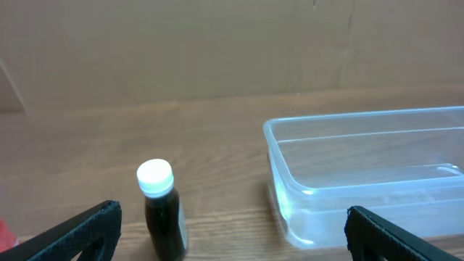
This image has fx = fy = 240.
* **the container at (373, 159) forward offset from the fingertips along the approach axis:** 0.246 m
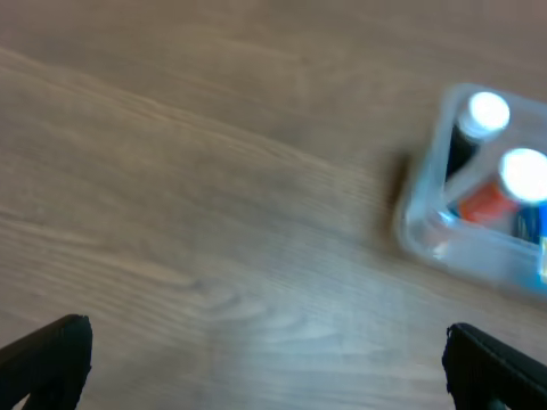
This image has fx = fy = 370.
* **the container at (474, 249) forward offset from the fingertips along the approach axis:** 0.183 m
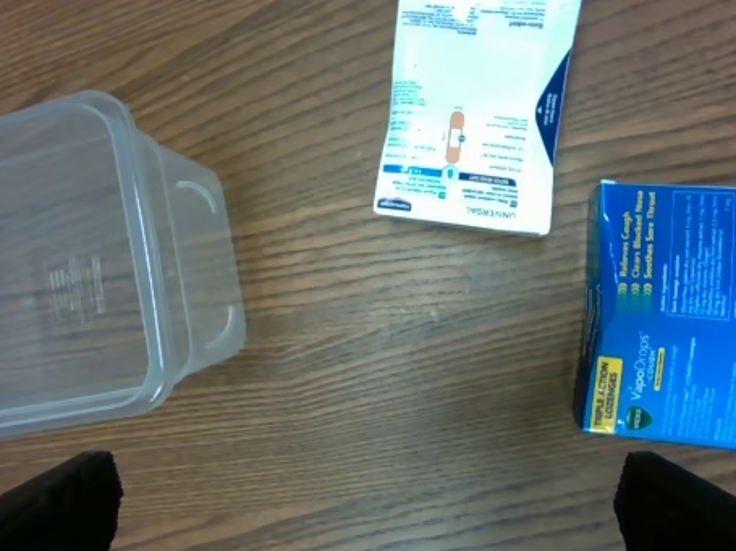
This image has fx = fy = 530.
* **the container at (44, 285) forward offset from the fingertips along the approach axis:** 0.233 m
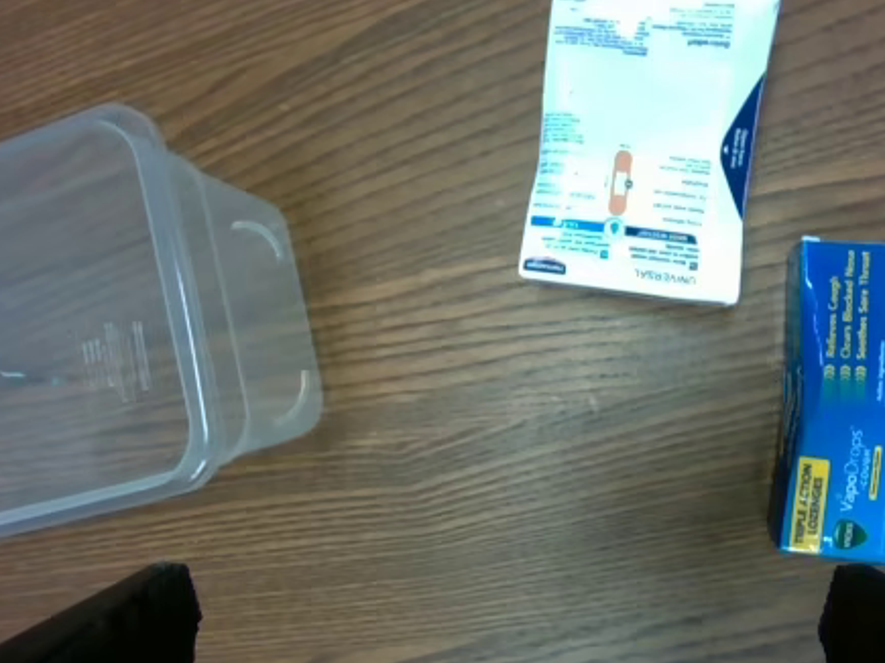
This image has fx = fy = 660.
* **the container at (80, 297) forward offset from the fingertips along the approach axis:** 0.251 m
